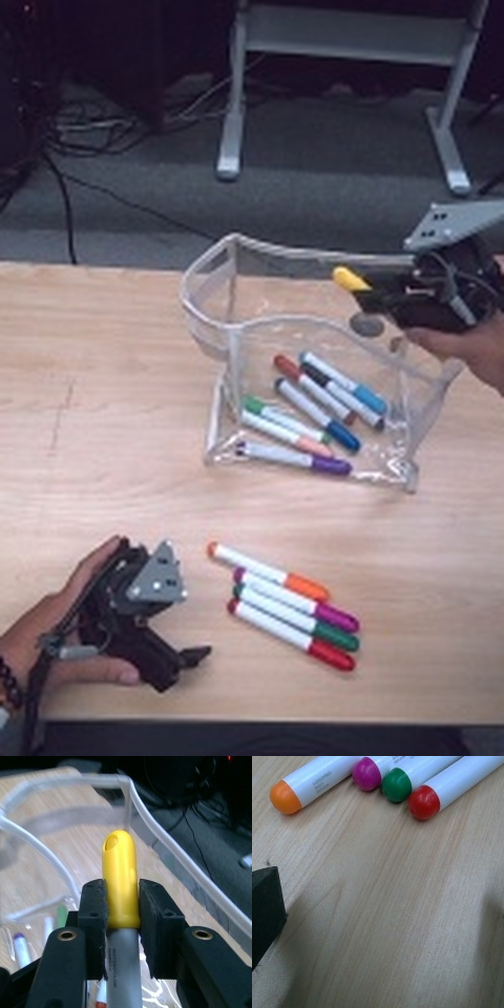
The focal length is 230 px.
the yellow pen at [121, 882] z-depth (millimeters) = 108
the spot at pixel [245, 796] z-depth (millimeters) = 1704
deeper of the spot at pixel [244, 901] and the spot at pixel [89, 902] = spot at pixel [244, 901]
